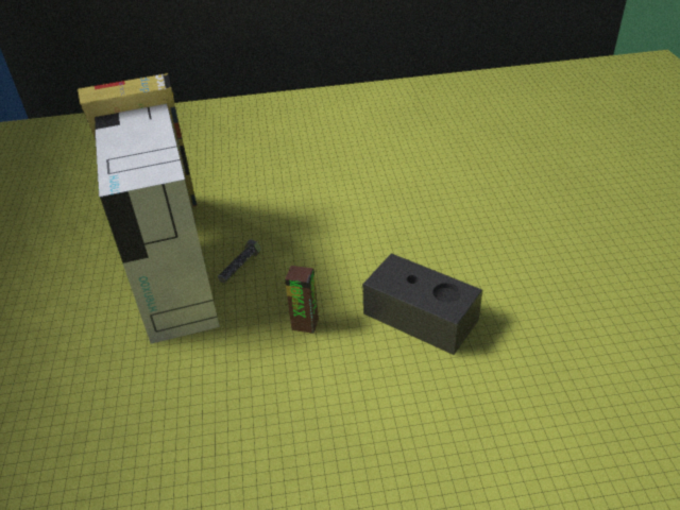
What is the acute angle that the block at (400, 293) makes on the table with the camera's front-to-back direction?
53°
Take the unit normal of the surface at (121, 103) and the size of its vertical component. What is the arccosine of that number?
68°
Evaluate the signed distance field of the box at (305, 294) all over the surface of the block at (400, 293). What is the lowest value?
0.033 meters
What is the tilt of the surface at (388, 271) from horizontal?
0°
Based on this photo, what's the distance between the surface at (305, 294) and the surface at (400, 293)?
0.066 meters
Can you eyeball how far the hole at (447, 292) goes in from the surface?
0.005 meters
